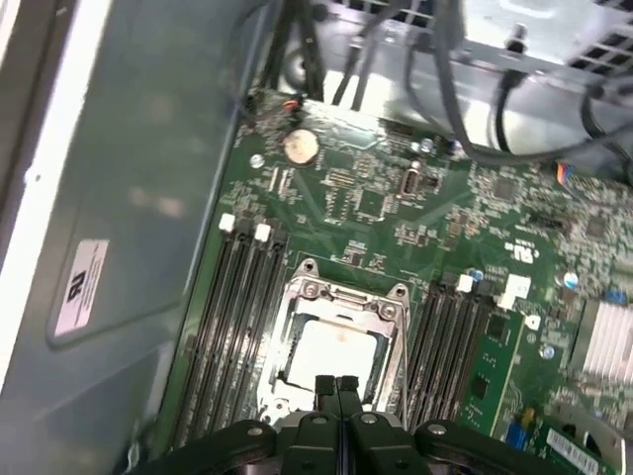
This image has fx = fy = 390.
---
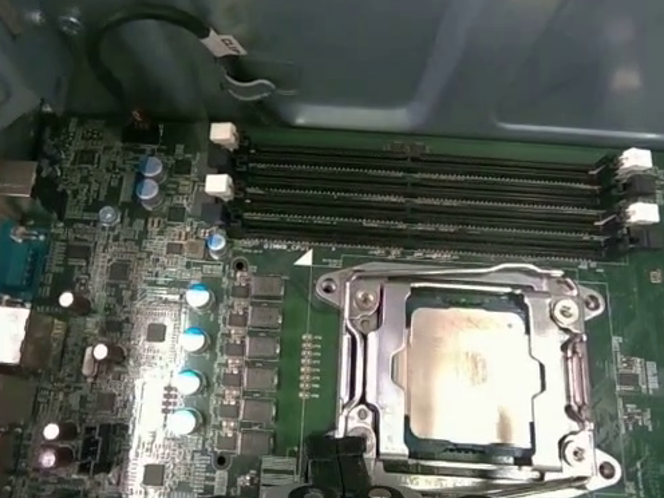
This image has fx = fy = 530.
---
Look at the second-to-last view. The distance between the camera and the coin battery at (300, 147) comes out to 9 inches.
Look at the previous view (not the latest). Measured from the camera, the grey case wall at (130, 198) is 5 inches away.
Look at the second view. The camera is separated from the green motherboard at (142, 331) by 7 inches.
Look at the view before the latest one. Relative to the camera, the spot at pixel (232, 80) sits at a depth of 8 inches.
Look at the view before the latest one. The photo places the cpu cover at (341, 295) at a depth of 9 inches.
